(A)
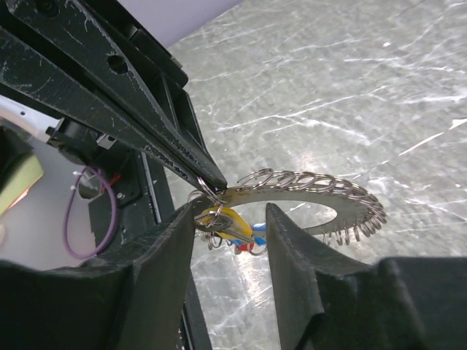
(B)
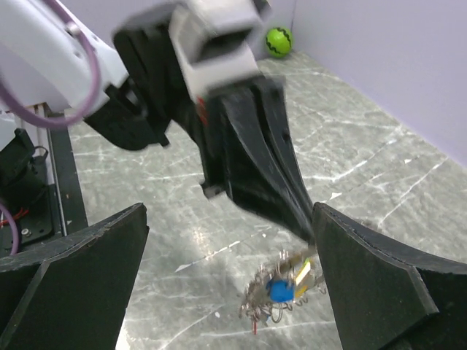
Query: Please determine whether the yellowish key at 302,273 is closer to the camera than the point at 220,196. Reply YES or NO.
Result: YES.
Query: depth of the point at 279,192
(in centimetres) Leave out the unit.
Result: 20.5
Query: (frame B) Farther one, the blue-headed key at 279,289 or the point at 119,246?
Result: blue-headed key at 279,289
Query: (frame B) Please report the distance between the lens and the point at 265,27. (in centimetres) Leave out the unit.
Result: 85.1
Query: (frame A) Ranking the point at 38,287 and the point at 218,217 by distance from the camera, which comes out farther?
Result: point at 218,217
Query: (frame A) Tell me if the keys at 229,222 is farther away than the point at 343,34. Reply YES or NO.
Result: NO.
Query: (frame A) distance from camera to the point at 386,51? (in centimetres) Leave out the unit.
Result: 46.0
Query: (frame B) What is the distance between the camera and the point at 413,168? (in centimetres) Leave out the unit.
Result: 58.4
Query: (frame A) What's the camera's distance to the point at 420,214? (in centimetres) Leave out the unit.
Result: 34.3
